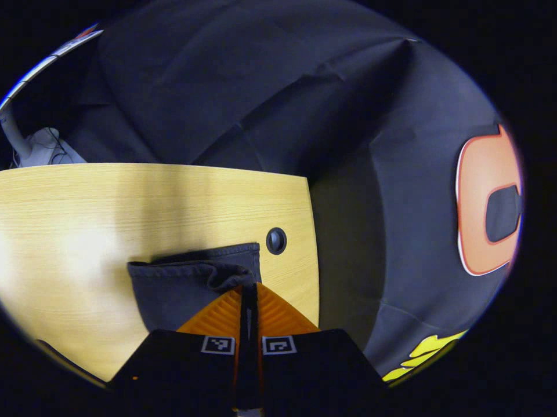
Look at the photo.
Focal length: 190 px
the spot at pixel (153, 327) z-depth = 0.151 meters
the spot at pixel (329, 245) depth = 0.424 meters
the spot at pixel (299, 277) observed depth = 0.397 meters
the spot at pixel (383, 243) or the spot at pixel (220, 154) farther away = the spot at pixel (220, 154)
